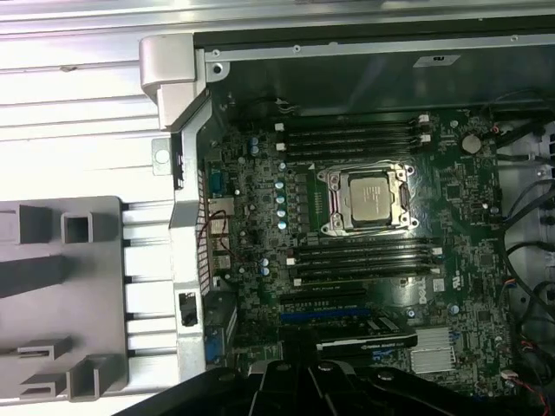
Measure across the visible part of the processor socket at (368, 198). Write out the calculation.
Actual span ≈ 8.3 cm
Endpoints: (328, 201), (408, 196)
Apparent span = √((408 - 328)² + (201 - 196)²) = 80 px
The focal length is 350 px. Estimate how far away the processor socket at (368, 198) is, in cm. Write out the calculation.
Depth = focal length · actual span / apparent span = 350 · 8.3 / 80 = 36.3 cm
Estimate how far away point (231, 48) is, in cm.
21.2
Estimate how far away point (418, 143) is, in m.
0.354
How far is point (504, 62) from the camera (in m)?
0.248
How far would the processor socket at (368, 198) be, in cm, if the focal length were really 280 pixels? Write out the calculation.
Depth = focal length · actual span / apparent span = 280 · 8.3 / 80 = 29.1 cm
